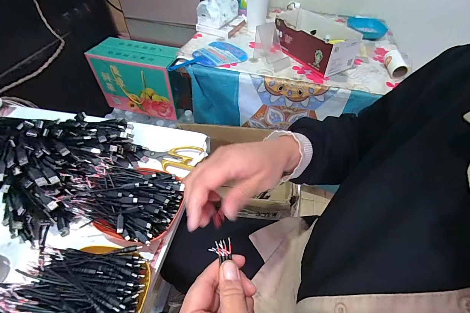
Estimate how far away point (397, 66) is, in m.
0.70
